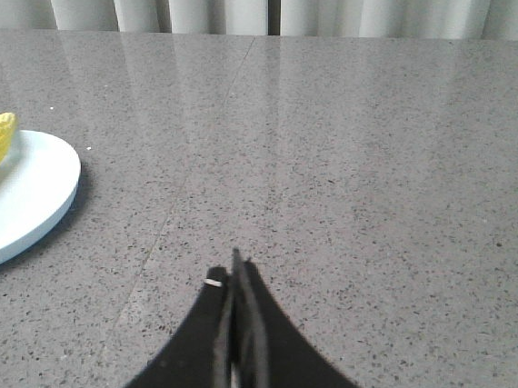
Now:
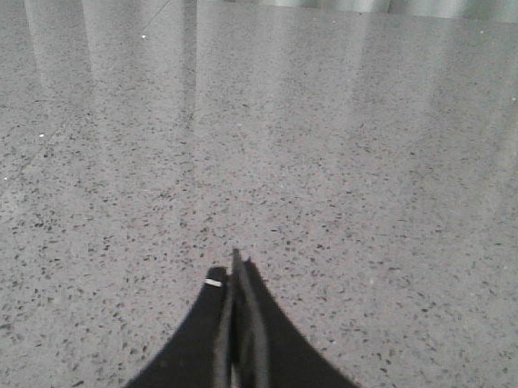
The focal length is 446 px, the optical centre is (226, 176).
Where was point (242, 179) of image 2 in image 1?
[329, 277]
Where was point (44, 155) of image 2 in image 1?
[160, 248]
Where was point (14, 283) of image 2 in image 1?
out of view
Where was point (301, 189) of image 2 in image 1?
[385, 291]
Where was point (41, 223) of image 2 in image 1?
[163, 326]
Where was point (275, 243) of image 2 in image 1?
[362, 357]
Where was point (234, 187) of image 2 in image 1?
[322, 287]
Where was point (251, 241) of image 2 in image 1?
[339, 353]
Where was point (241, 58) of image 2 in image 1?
[325, 117]
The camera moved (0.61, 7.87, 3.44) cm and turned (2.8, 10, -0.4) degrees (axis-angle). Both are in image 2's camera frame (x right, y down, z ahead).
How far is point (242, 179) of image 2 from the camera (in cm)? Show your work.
Match in image 1: (329, 277)
Lens distortion: small
Without the rotation = (329, 277) rotated by (-2.8, -10, 0.4) degrees = (249, 298)
Shift in y = 298 - 179 = 119 px
Pixels from centre = 298 - 176 = 122 px
Depth = (focal length · move down - pixels from centre · move ahead) / shift = (446 · 7.87 - 122 · 3.44) / 119 = (3510.02 - 419.68) / 119 = 3090.34 / 119 = 26.0 cm
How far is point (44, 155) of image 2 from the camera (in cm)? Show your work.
Match in image 1: (160, 248)
Lens distortion: small
Without the rotation = (160, 248) rotated by (-2.8, -10, 0.4) degrees = (76, 273)
Shift in y = 273 - 155 = 118 px
Pixels from centre = 273 - 176 = 97 px
Depth = (focal length · move down - pixels from centre · move ahead) / shift = (446 · 7.87 - 97 · 3.44) / 118 = (3510.02 - 333.68) / 118 = 3176.34 / 118 = 26.9 cm
